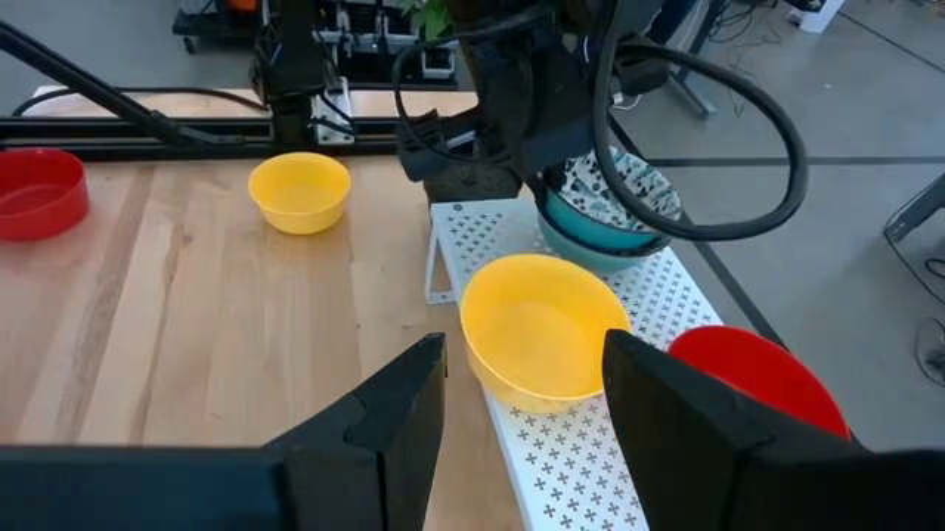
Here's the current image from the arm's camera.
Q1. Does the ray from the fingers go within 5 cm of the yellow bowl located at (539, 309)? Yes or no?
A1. No.

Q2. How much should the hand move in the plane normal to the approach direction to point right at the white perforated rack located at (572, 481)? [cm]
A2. 5.0 right, then 17.4 down

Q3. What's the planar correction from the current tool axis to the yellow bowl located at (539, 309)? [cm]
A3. 4.0 right, then 10.7 down

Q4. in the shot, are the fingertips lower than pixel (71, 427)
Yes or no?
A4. No.

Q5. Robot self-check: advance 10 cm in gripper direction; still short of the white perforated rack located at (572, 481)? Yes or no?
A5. Yes.

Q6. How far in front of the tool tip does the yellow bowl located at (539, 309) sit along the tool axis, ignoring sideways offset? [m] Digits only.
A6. 0.248

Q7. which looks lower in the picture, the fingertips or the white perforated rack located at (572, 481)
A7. The white perforated rack located at (572, 481).

